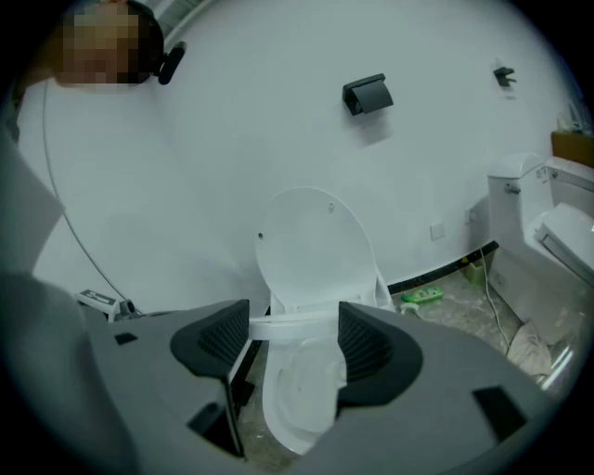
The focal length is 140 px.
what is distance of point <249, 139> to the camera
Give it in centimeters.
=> The depth is 59.9 cm.
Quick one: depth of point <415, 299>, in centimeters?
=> Its depth is about 62.1 cm.
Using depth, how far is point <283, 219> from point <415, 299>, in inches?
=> About 33.8 in.
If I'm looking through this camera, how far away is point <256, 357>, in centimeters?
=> Looks like 73.7 cm.
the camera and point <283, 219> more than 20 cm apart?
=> Yes
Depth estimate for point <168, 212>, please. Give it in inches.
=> About 24.9 in.
